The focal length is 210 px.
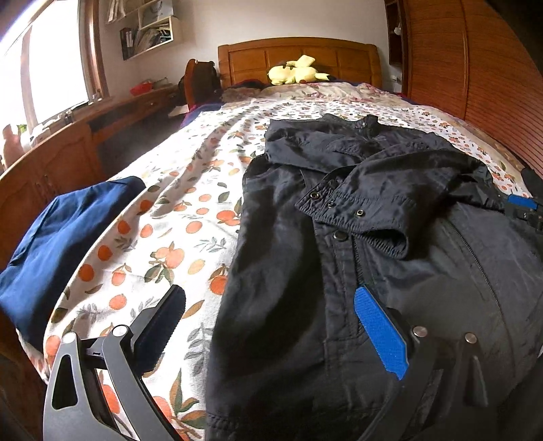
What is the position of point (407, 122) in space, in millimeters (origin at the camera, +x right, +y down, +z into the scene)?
(523, -402, 594)

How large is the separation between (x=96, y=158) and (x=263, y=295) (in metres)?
1.171

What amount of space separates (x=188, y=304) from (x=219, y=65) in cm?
201.0

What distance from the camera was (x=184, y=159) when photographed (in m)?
0.448

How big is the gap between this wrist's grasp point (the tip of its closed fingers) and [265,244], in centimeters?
5.7

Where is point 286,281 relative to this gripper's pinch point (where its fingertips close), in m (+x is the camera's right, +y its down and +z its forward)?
(0.012, 0.002, 0.012)

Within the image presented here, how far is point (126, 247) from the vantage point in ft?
0.719

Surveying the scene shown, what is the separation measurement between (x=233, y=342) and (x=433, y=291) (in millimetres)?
154

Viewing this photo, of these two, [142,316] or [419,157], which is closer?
[142,316]

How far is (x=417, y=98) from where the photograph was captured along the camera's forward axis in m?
1.079

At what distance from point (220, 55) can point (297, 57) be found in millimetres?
688

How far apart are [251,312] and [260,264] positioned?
43 millimetres

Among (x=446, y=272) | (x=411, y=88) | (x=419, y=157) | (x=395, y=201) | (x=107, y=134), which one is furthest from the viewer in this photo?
(x=411, y=88)

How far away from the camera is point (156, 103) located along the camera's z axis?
4.083 ft

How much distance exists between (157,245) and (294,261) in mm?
161

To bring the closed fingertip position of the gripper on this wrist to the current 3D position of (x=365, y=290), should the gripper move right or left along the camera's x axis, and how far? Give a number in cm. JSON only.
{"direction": "right", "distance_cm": 5.1}

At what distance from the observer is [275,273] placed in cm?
14.7

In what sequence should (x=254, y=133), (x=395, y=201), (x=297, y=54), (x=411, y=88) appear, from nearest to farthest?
(x=395, y=201)
(x=254, y=133)
(x=411, y=88)
(x=297, y=54)

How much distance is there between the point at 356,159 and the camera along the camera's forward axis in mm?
319

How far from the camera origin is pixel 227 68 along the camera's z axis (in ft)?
4.679

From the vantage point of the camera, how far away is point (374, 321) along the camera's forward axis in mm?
82

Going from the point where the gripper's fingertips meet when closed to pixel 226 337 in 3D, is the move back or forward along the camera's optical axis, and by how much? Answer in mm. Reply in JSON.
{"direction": "back", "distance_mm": 26}

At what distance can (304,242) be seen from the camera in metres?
0.189

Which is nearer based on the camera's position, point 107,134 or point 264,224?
point 264,224

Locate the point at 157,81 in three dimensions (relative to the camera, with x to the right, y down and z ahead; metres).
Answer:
(-1.130, -1.481, 1.484)

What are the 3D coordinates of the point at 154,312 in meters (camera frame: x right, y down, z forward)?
(-0.050, 0.037, 0.076)
